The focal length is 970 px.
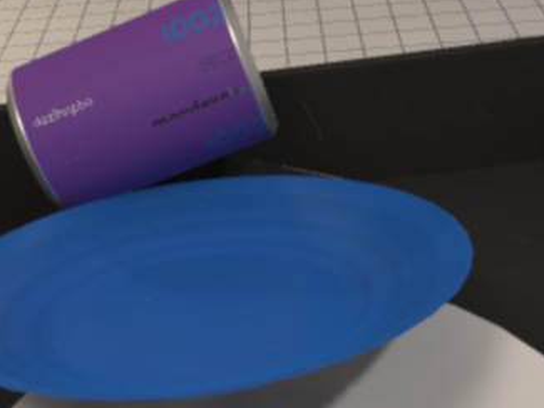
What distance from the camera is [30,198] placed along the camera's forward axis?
535mm

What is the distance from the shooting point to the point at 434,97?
21.25 inches

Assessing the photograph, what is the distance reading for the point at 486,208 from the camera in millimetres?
532

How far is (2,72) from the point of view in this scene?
734 millimetres

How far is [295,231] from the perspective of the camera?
430mm

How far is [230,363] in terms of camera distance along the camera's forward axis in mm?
331

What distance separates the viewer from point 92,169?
0.434 meters
